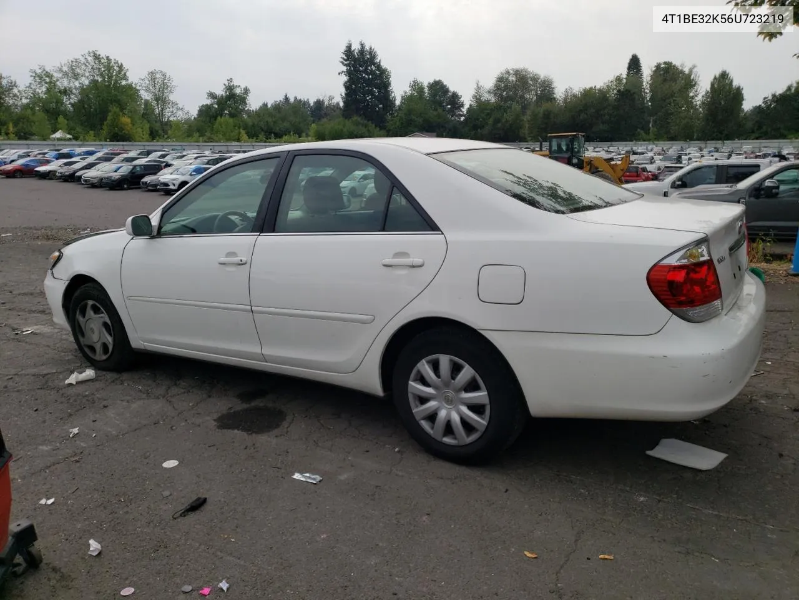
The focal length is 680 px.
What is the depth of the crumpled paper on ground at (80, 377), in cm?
519.5
